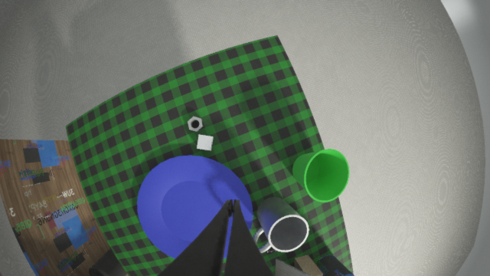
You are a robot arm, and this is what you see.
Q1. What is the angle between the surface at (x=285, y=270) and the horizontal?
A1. 61 deg

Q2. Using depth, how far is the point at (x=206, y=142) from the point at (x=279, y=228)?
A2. 9 inches

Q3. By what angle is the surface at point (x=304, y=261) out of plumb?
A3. 0 deg

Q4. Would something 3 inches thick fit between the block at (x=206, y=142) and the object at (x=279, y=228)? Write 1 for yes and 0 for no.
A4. 1

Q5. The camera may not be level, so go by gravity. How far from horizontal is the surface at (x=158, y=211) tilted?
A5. 16 deg

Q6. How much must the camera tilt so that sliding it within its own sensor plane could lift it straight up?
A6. 83 deg

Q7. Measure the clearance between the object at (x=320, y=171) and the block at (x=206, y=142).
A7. 6 inches

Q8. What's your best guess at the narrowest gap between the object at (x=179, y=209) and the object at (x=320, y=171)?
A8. 4 inches

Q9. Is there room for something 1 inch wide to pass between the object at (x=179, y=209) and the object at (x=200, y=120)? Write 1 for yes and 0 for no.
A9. 1

